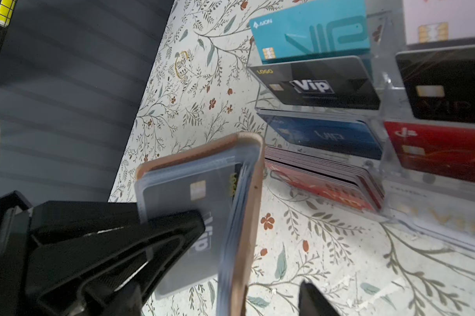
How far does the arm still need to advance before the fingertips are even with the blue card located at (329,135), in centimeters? 11.2
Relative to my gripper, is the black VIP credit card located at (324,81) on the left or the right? right
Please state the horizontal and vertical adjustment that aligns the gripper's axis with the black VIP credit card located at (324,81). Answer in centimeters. 7.2 to the right and 4.5 up
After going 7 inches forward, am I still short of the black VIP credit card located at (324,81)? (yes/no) no
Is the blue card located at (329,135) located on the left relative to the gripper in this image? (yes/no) no
